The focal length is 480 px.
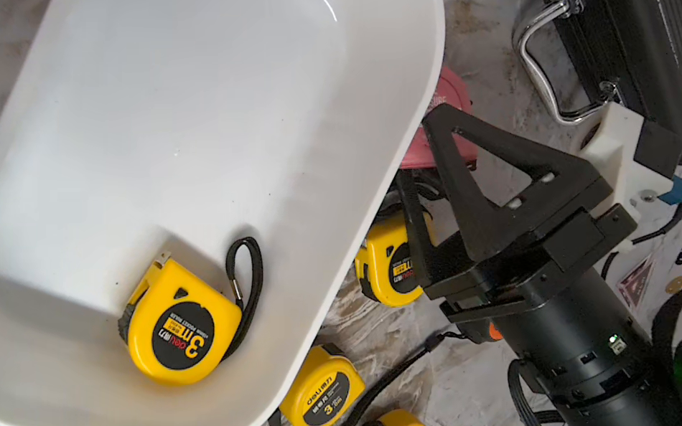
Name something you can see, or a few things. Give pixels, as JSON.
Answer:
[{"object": "pink tape measure", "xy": [445, 98]}]

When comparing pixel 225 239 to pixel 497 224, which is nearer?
pixel 497 224

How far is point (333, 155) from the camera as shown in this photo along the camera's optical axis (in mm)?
278

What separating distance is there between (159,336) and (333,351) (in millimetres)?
129

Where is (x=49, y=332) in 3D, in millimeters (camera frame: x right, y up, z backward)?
(-144, -55, -214)

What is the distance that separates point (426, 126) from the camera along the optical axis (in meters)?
0.27

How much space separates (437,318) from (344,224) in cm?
19.4

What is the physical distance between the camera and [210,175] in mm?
254

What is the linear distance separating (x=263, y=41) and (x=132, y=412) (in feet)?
0.62

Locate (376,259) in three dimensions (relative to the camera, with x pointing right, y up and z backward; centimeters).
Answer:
(1.9, -2.9, -31.7)

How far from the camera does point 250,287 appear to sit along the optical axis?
274 mm

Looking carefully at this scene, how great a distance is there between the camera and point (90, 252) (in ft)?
0.73

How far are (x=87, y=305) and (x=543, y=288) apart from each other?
0.22 meters

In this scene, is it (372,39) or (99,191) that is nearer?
(99,191)

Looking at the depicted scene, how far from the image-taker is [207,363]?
250 millimetres

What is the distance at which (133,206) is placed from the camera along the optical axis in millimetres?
231

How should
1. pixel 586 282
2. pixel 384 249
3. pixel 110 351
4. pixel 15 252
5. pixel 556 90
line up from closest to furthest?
1. pixel 15 252
2. pixel 110 351
3. pixel 586 282
4. pixel 384 249
5. pixel 556 90

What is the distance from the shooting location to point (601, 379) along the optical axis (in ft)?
0.83
